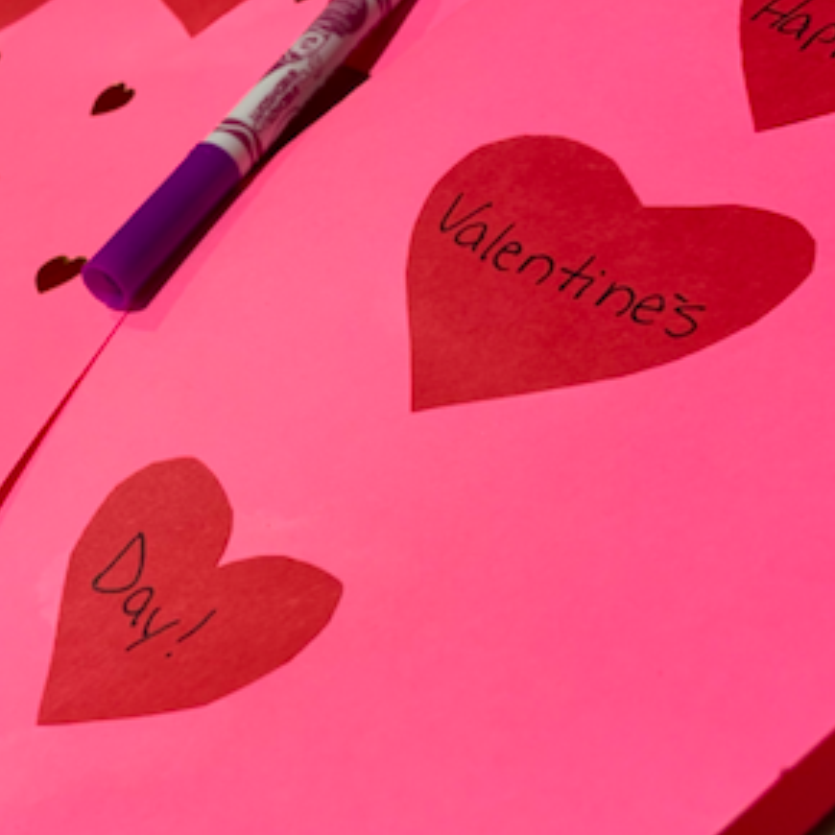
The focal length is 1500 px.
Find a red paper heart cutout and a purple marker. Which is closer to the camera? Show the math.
Red paper heart cutout: pixel (577, 274), depth ≈ 28.0 cm
Purple marker: pixel (246, 133), depth ≈ 33.1 cm
Compare the depths: 28.0 < 33.1
Closer to the camera: red paper heart cutout
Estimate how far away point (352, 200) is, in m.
0.314
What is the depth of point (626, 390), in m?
0.263
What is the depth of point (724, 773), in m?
0.230
